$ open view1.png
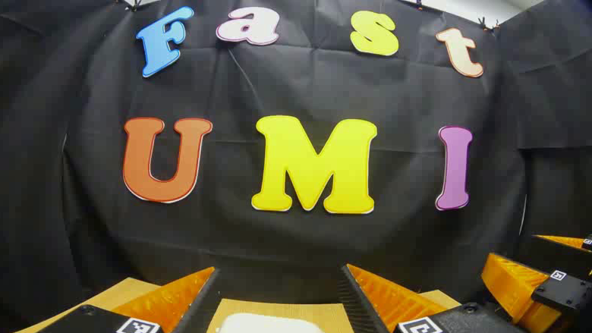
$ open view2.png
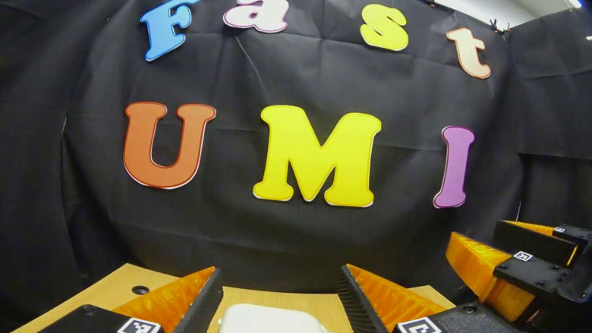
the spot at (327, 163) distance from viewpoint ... 25.2 inches
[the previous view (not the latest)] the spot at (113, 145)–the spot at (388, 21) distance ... 42.6 inches
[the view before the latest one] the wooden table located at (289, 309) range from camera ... 22.7 inches
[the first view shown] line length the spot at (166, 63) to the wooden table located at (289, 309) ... 37.6 inches
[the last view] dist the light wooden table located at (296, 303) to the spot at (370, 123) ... 24.5 inches
